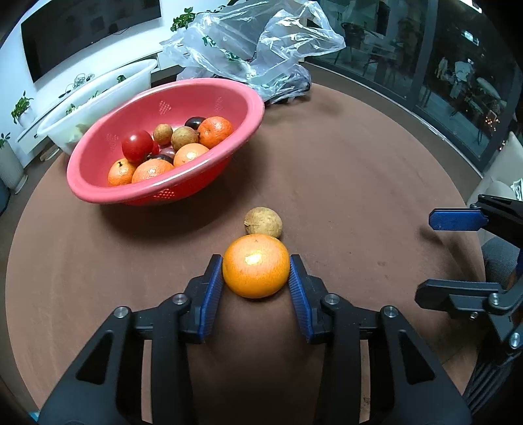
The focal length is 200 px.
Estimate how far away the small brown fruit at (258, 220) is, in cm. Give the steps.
Real size ~ 2.6 cm
Edge pixels: (244, 219), (282, 224)
Apparent size = sqrt((282 - 244)**2 + (224 - 219)**2) = 38 px
Depth = focal length * real size / apparent size = 200 * 2.6 / 38 = 13.7 cm
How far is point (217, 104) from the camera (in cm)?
20.7
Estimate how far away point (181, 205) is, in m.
0.166
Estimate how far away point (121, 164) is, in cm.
15.5
